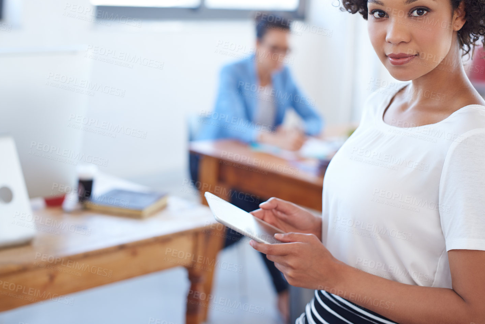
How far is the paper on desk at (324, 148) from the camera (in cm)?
273.0
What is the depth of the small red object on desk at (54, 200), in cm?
185.0
